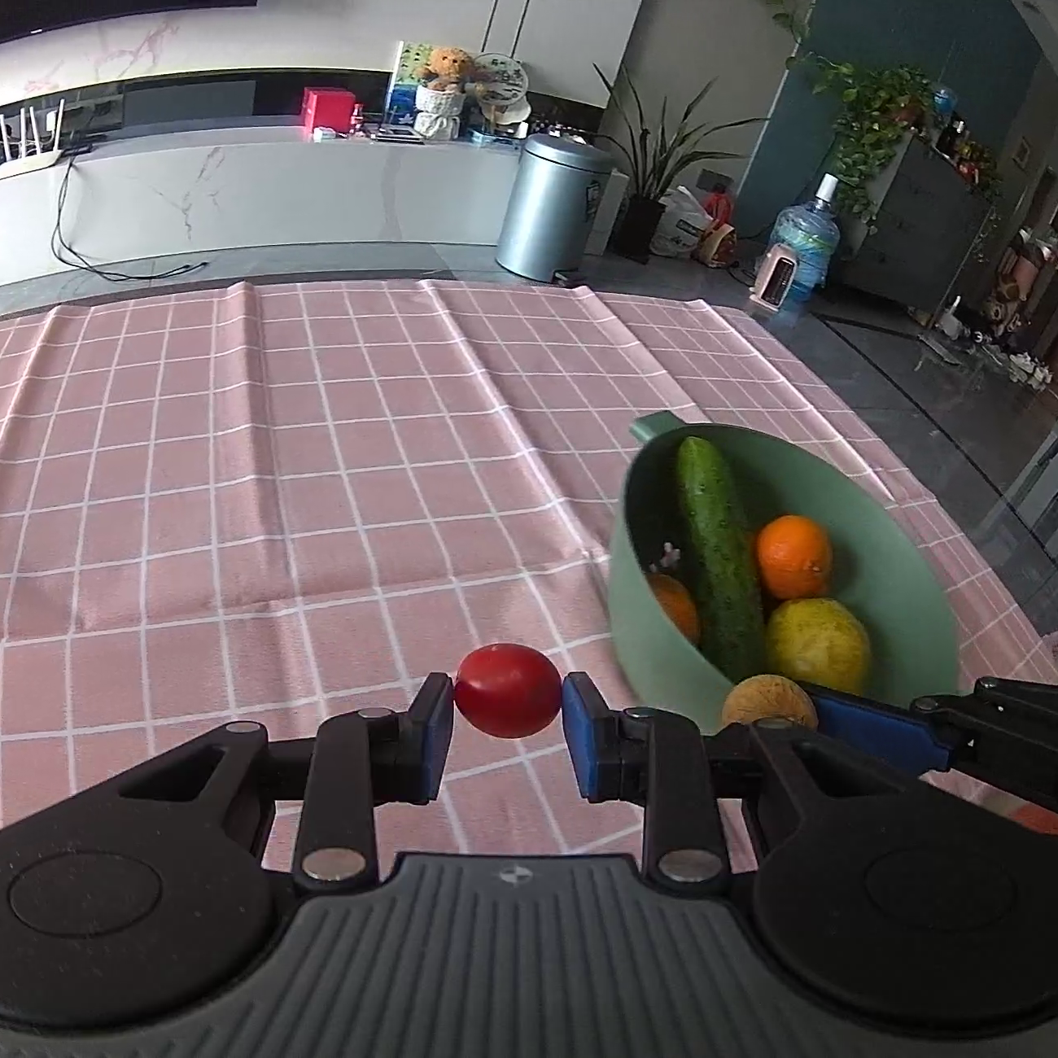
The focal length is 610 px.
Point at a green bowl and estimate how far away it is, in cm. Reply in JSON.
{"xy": [911, 570], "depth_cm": 29.2}
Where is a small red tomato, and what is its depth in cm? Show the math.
Position in the image: (508, 690)
Endpoints: (508, 643), (508, 739)
Size in pixels = 739 - 643 = 96 px
Actual size ~ 2.5 cm
Depth = focal length * actual size / size in pixels = 610 * 2.5 / 96 = 15.9 cm
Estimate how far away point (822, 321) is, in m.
2.160
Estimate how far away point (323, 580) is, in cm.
28.2
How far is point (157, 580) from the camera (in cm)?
25.8
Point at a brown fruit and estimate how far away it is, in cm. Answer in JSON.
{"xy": [770, 705], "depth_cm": 15.0}
